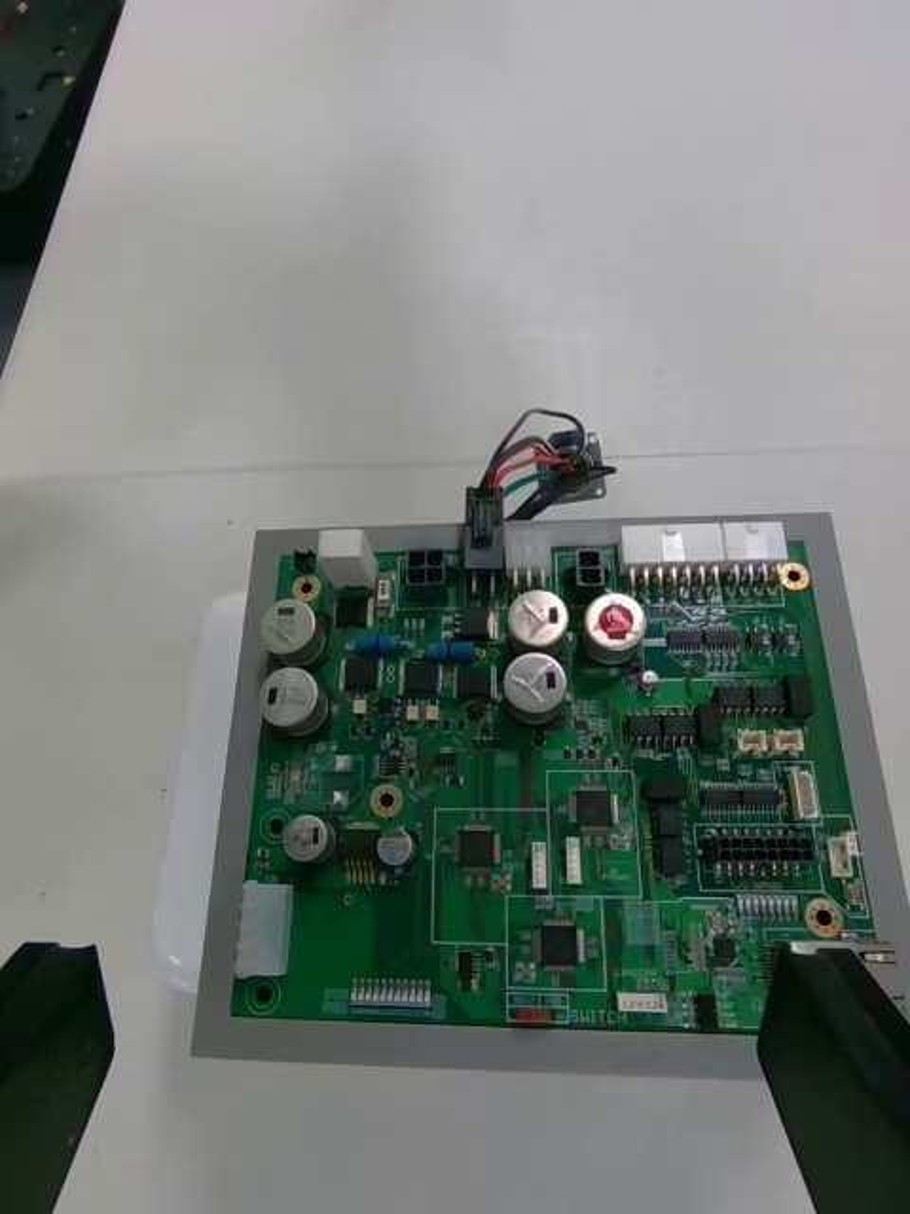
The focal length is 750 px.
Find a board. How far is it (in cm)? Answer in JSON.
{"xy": [569, 869], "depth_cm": 20.3}
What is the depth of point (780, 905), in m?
0.195
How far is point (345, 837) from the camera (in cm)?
21.1
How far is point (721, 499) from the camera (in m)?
0.403
